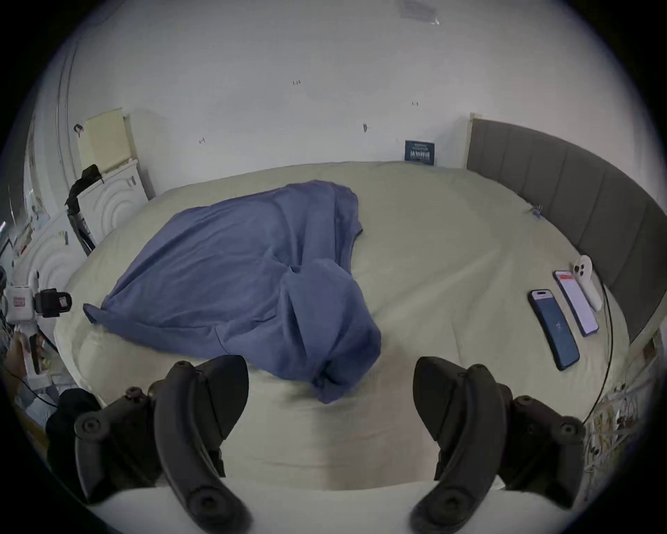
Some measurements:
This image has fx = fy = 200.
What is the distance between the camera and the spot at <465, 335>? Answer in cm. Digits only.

20.0

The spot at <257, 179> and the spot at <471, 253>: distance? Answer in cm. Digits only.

85.6

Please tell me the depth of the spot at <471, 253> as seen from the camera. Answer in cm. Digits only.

30.5

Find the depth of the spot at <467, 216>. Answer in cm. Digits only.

40.0

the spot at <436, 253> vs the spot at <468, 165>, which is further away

spot at <468, 165>

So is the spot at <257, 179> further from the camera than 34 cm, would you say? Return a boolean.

true

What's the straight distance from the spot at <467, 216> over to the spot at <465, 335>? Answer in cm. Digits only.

33.2

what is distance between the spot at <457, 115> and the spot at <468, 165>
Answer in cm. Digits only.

30.4

